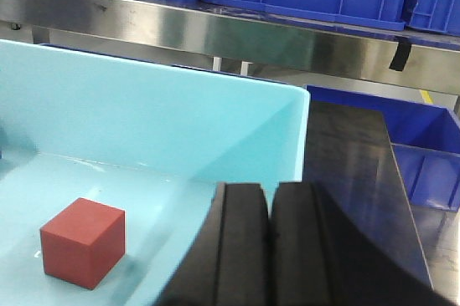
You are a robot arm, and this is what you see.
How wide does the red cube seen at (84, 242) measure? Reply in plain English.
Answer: Close to 55 mm.
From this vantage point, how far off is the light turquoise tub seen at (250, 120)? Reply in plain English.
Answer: Somewhere near 339 mm.
